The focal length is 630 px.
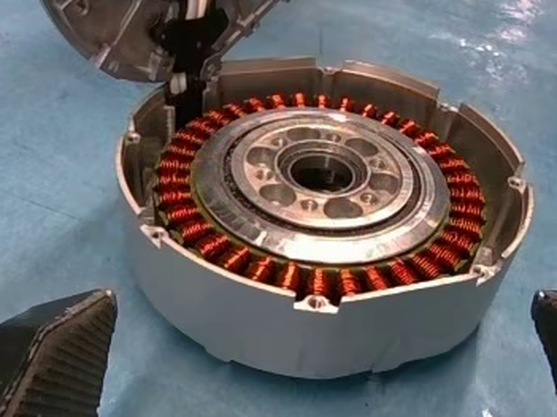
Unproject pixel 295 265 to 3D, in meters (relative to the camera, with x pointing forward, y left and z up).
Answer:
(0.121, -0.003, -0.011)

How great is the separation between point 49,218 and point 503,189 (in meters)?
0.11

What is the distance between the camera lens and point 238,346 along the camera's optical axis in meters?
0.12

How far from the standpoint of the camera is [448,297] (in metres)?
0.11

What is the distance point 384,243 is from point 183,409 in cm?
5.3

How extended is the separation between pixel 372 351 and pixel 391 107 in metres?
0.08

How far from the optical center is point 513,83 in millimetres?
252

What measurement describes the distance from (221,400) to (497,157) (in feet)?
0.28

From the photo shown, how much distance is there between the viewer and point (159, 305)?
0.417 ft

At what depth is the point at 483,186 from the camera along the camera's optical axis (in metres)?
0.15

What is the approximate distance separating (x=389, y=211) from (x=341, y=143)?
0.03 meters

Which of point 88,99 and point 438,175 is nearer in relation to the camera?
point 438,175

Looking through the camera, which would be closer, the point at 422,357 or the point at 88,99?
the point at 422,357

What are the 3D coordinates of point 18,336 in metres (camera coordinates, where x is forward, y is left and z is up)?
(0.075, 0.032, -0.016)

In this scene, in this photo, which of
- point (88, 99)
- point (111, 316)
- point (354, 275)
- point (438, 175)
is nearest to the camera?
point (111, 316)

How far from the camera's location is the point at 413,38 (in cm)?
27.6

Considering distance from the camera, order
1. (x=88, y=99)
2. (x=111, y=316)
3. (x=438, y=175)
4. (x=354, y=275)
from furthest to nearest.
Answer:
(x=88, y=99), (x=438, y=175), (x=354, y=275), (x=111, y=316)

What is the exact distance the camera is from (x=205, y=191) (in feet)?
0.44

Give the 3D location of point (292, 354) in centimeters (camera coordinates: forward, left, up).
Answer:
(11.6, -0.3, -2.8)

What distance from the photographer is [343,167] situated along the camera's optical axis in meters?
0.15

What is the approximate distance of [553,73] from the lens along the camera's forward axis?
10.37 inches

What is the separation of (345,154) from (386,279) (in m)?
0.04

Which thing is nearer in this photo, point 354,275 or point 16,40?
point 354,275
